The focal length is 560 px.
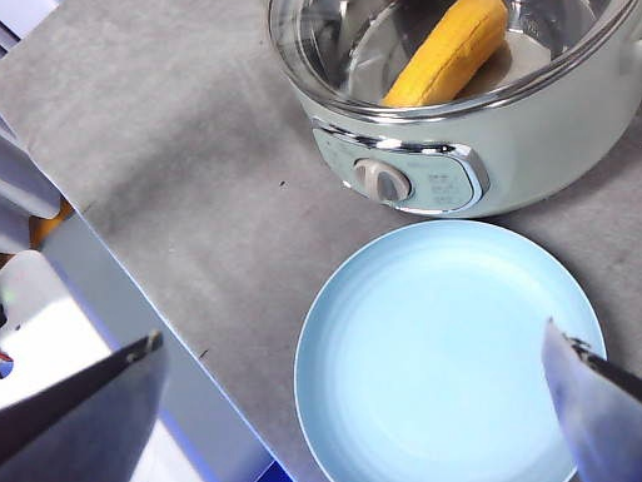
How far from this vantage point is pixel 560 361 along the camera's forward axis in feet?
0.394

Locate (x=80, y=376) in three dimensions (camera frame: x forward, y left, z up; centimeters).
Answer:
(10.8, 4.4, -2.5)

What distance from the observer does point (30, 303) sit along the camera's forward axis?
554 mm

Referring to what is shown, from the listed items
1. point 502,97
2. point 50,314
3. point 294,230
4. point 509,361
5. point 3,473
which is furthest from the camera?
point 50,314

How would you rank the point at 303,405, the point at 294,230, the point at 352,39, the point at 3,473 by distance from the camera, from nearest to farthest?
the point at 3,473, the point at 303,405, the point at 352,39, the point at 294,230

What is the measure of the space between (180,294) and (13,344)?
17.5 cm

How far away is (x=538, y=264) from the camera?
363 millimetres

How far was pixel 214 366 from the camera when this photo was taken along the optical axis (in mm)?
448

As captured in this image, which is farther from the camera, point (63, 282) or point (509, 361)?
point (63, 282)

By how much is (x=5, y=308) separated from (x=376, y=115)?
0.433 meters

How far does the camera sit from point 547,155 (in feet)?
1.086

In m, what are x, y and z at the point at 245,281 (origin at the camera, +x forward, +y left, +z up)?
(0.471, 0.062, -0.033)

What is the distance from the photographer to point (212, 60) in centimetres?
60.7

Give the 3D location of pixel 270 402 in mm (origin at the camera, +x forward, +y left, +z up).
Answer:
(417, 36, -118)

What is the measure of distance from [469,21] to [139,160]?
0.356 m

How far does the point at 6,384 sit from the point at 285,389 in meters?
0.274

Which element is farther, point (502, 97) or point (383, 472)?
point (383, 472)

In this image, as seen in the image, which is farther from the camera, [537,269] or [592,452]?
[537,269]

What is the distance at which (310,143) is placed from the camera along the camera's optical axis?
508 millimetres

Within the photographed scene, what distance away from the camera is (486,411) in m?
0.349

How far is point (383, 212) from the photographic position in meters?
0.448

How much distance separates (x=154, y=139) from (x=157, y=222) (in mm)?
100

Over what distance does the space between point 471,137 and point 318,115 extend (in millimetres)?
98
